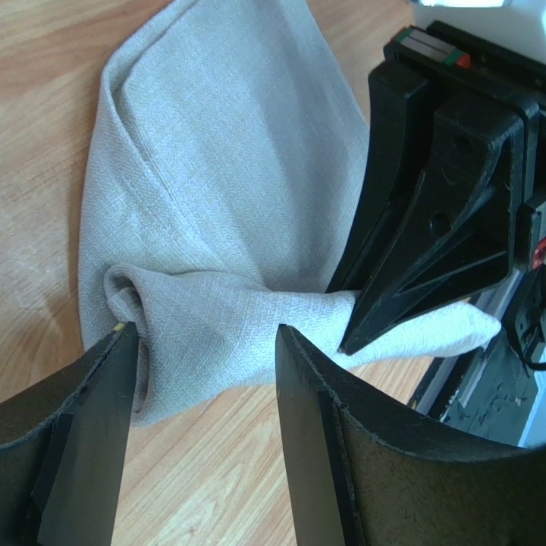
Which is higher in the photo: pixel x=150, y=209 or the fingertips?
In the photo, pixel x=150, y=209 appears higher than the fingertips.
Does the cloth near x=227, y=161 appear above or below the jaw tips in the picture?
In the picture, the cloth near x=227, y=161 is above the jaw tips.
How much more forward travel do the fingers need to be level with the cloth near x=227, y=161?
99 millimetres along the approach axis.
